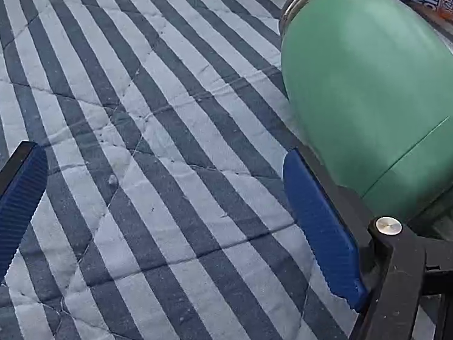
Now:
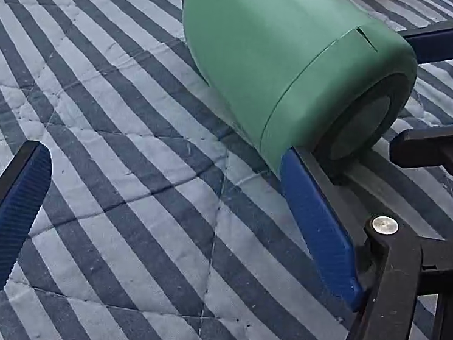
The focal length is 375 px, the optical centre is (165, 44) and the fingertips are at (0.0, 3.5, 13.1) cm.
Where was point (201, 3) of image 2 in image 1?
[306, 38]
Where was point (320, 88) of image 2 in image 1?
[433, 161]
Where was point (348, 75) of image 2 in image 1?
out of view
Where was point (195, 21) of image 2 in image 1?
[298, 55]
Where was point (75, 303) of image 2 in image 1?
out of view
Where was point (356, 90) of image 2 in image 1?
out of view
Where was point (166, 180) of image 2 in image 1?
[263, 225]
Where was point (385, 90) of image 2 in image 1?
out of view
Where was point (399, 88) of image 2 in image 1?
out of view
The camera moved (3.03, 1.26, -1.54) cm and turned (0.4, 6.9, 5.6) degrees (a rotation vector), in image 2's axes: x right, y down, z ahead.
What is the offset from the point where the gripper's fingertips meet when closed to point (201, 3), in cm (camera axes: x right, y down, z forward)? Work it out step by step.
Same point in image 1: (306, 38)
Lens distortion: too large to triangulate
Depth ≈ 17.1 cm
Right of the camera = (x − centre x) × depth ÷ focal length = (201 − 165) × 17.1 ÷ 375 = 1.6 cm
Down from the camera = (y − centre y) × depth ÷ focal length = (3 − 44) × 17.1 ÷ 375 = -1.9 cm
From the fingertips = (right, down, depth) − fingertips = (1.6, -1.9, 17.1) − (0.0, 3.5, 13.1) = (1.6, -5.4, 4.0) cm
Between the fingers? no
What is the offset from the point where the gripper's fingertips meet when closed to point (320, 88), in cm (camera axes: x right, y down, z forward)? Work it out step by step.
Same point in image 1: (433, 161)
Lens distortion: too large to triangulate
Depth ≈ 11.4 cm
Right of the camera ≈ 5.1 cm
Down from the camera ≈ 1.4 cm
From the fingertips = (right, down, depth) − fingertips = (5.1, 1.4, 11.4) − (0.0, 3.5, 13.1) = (5.1, -2.1, -1.7) cm
Between the fingers? no
